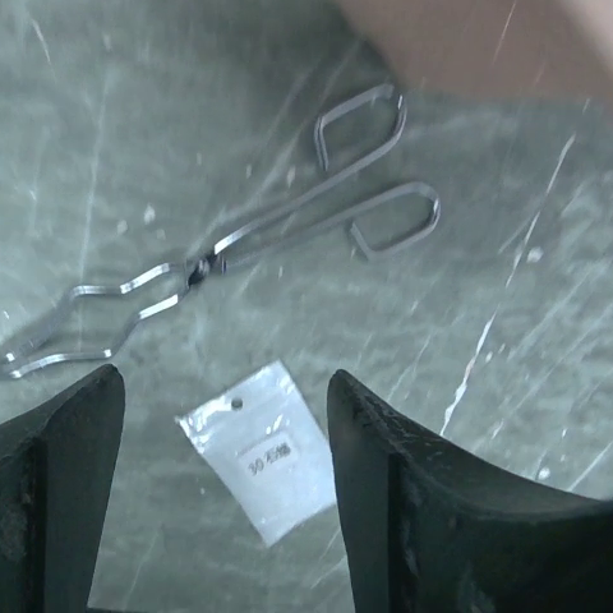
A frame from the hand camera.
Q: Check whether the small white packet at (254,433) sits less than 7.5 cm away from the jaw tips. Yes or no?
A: no
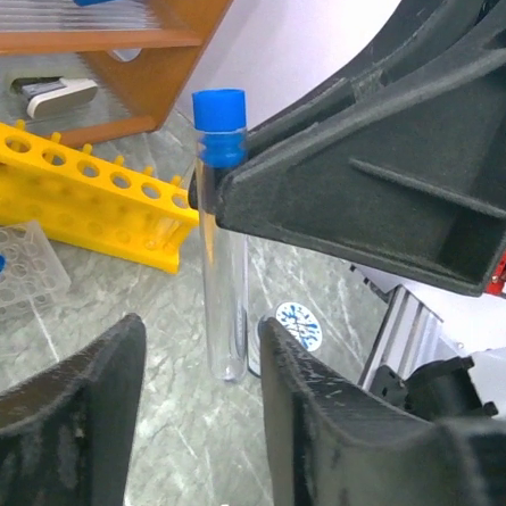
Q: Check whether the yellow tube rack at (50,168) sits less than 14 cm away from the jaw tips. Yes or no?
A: no
